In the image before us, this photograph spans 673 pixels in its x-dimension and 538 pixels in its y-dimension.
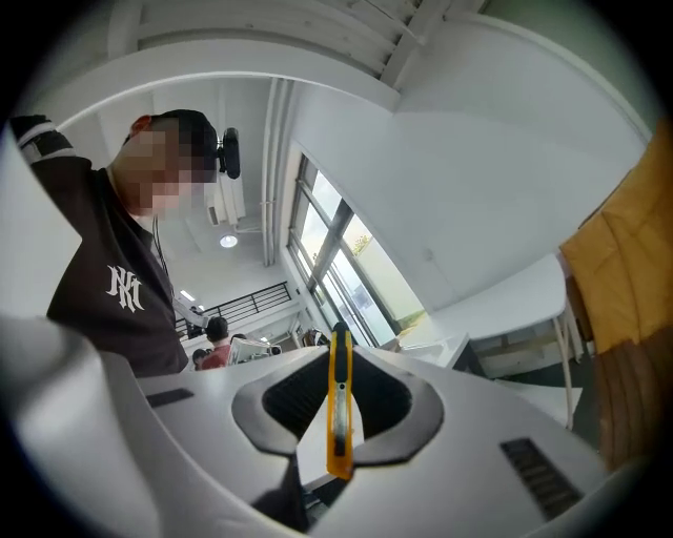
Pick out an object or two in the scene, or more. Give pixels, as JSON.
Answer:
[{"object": "knife", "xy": [339, 405]}]

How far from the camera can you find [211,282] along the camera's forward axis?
17.521ft

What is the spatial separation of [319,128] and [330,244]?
2.12 m

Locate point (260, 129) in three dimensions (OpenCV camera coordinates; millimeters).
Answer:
(-1944, -3411, 2933)

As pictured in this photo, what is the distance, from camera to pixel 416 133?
42.52 inches

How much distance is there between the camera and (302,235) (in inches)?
191.43

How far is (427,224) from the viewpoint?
4.374 feet

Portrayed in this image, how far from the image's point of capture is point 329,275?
3814 millimetres

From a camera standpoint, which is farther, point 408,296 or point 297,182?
point 297,182

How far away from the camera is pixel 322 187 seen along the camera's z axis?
3.19m

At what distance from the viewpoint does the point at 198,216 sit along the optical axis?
13.598ft

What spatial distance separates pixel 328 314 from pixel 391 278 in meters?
2.99

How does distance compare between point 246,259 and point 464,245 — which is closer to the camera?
point 464,245

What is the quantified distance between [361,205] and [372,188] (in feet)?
0.93

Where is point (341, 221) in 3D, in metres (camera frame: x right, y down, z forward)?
(0.037, -0.833, 2.759)

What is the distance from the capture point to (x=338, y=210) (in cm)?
269.4

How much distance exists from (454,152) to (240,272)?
7205 mm

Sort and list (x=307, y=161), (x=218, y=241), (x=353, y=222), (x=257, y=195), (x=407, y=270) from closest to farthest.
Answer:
(x=407, y=270) < (x=353, y=222) < (x=307, y=161) < (x=257, y=195) < (x=218, y=241)
